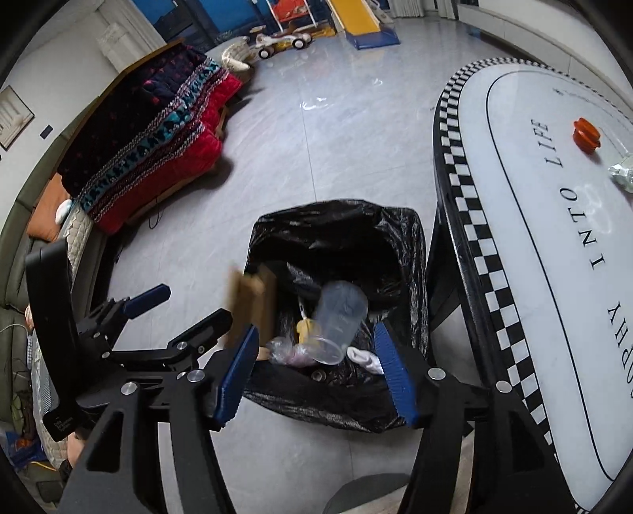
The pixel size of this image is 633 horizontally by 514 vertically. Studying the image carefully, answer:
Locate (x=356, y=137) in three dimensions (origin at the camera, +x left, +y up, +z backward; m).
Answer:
(-0.145, 0.488, -0.815)

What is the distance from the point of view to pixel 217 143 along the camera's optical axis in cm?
85.8

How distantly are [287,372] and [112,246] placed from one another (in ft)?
4.925

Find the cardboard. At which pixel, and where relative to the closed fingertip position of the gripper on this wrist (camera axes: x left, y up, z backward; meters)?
(249, 312), offset (0.082, -0.017, -0.145)

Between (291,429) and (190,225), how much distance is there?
84.5 cm

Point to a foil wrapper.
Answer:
(622, 171)

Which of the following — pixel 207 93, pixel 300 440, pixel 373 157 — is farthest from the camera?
pixel 207 93

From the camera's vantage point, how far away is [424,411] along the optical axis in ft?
0.192

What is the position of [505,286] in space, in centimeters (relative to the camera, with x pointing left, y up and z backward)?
(-11.8, -1.2, -11.9)

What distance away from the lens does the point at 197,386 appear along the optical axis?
6.6 centimetres

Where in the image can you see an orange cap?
[587, 134]

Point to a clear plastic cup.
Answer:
[336,328]

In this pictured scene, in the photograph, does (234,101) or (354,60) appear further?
(234,101)

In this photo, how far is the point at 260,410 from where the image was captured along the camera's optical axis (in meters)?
0.529

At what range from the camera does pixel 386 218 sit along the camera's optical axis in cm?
38.4

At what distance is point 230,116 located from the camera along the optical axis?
50.24 inches

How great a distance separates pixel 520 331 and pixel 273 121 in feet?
4.139

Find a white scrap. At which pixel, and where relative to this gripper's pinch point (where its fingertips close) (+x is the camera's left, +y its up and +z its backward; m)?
(365, 358), offset (-0.096, -0.150, -0.335)

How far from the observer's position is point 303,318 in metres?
0.550

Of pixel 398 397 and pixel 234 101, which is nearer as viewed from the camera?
pixel 398 397

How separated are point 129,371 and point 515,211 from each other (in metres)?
0.277

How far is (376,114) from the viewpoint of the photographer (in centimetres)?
84.5
